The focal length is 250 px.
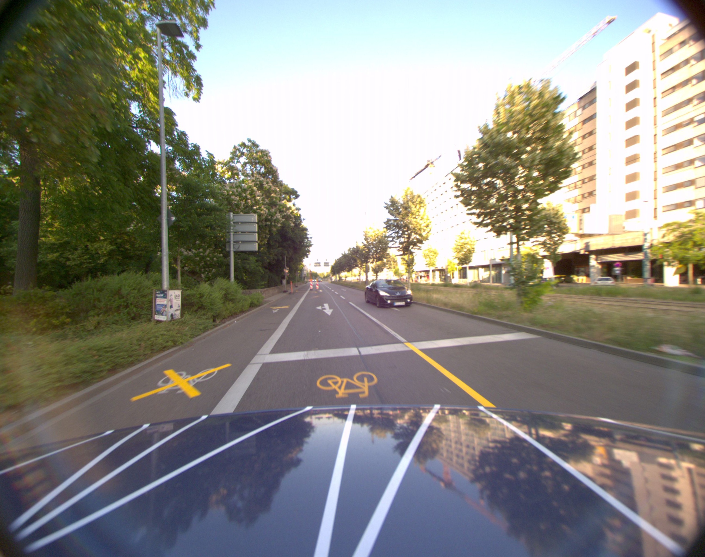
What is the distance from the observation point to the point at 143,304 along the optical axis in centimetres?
710

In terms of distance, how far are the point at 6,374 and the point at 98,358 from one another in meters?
0.95

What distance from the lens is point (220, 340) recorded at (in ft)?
23.1

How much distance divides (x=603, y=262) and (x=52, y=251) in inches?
2569

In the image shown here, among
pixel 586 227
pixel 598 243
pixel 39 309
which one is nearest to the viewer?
pixel 39 309

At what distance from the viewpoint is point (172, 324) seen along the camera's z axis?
23.5 feet

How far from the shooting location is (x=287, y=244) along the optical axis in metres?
29.5

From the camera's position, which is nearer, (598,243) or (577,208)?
(598,243)

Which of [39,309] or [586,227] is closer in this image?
[39,309]

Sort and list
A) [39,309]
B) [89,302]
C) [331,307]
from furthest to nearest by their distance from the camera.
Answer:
1. [331,307]
2. [89,302]
3. [39,309]

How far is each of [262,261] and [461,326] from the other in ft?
72.3

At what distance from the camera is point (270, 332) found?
794cm

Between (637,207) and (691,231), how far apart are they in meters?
22.3

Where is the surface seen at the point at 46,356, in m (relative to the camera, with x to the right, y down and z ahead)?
(-5.18, 1.26, 4.17)

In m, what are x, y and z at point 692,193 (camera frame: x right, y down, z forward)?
(45.43, -11.75, 33.22)

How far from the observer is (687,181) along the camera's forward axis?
34.0 meters

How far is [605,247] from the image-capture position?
32175 mm

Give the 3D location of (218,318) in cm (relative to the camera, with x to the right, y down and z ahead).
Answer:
(-505, 138, 923)

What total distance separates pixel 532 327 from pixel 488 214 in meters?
3.51

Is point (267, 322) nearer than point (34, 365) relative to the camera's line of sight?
No

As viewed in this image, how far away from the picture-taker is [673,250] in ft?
71.4

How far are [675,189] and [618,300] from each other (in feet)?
133

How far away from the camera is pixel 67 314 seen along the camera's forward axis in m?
6.44
